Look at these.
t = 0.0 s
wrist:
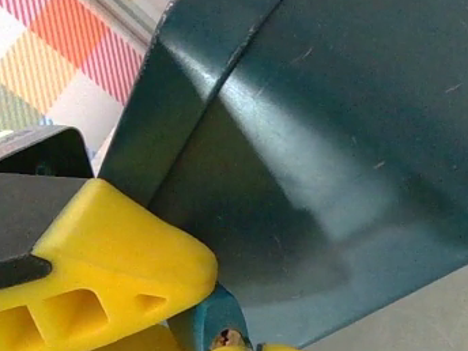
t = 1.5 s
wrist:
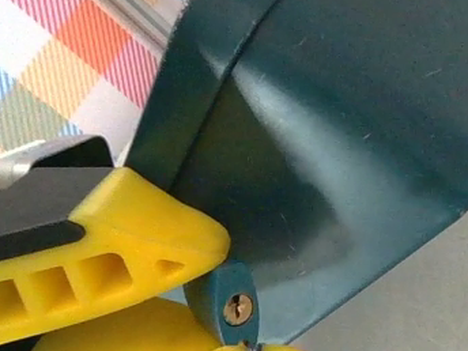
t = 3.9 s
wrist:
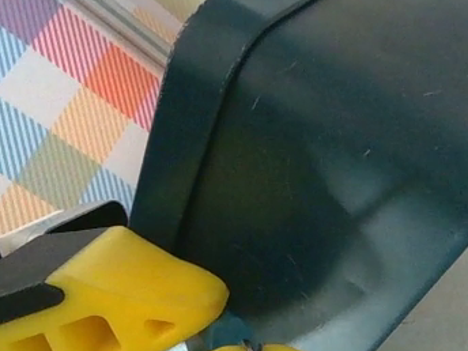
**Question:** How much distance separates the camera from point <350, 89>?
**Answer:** 10.6 cm.

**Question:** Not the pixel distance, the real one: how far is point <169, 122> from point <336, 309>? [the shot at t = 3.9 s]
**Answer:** 5.7 cm.

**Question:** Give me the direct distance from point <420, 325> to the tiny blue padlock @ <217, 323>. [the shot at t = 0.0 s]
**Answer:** 11.0 cm.

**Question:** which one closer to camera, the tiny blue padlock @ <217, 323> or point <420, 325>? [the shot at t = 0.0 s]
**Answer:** The tiny blue padlock @ <217, 323>.

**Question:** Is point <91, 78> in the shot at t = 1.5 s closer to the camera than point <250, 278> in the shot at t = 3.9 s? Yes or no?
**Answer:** No.

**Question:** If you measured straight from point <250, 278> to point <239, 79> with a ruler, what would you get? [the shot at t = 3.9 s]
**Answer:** 5.0 cm.

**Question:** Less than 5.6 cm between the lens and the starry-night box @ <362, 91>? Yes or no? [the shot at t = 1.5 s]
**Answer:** No.

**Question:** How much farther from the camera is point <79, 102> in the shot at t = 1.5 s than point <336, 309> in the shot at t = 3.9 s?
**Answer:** 65.6 cm.

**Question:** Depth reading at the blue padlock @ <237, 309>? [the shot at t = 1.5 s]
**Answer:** 13.1 cm.

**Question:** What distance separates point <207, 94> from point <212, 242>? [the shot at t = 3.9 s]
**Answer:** 3.9 cm.

